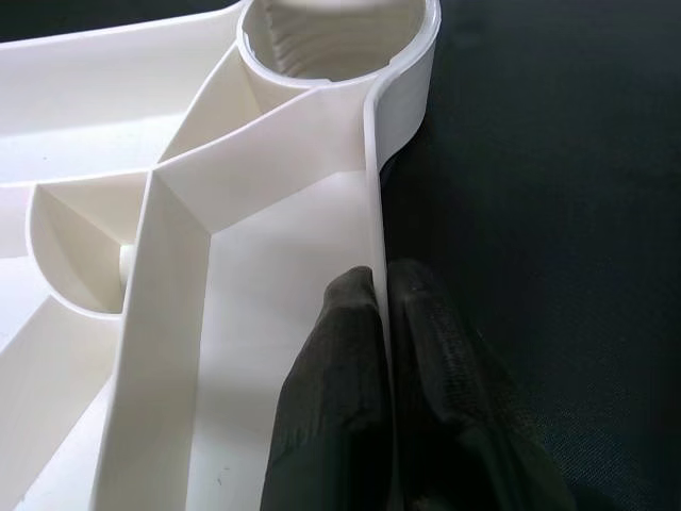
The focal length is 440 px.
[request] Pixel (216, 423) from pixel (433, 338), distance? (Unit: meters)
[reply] ~0.077 meters
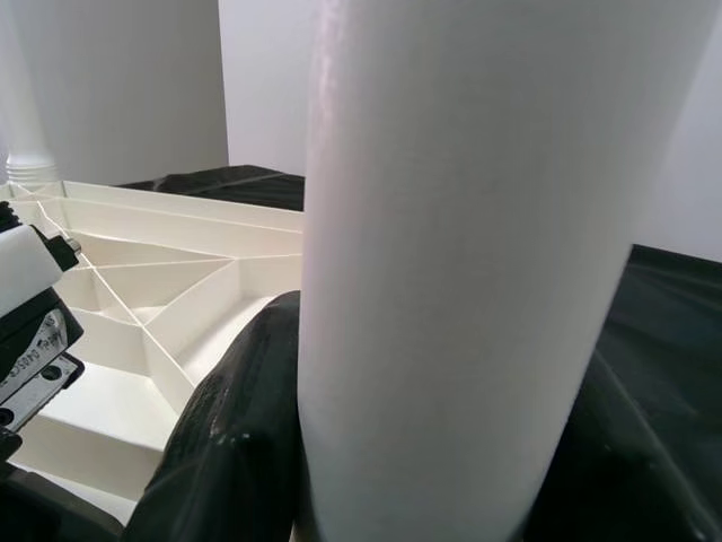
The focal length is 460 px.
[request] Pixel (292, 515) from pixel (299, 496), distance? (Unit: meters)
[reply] ~0.003 meters
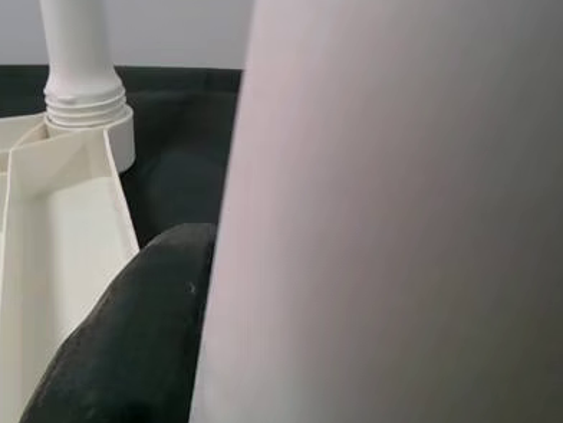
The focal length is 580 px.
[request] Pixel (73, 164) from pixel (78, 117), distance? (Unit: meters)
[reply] ~0.027 meters
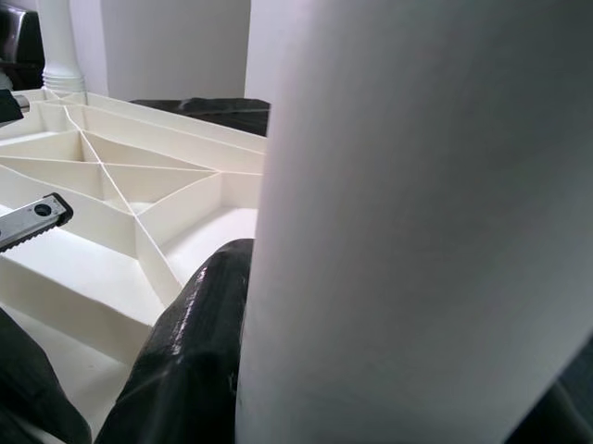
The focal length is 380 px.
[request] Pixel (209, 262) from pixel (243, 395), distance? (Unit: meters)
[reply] ~0.025 meters
